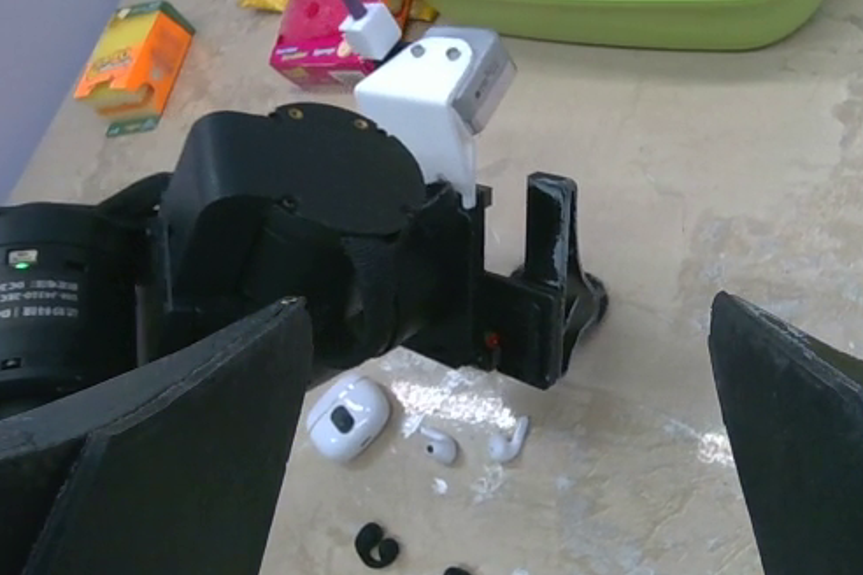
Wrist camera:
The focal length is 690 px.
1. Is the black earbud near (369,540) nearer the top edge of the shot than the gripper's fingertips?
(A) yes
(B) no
(B) no
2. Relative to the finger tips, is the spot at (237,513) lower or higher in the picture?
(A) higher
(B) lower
(B) lower
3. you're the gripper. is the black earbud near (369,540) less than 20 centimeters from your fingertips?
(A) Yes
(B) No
(B) No
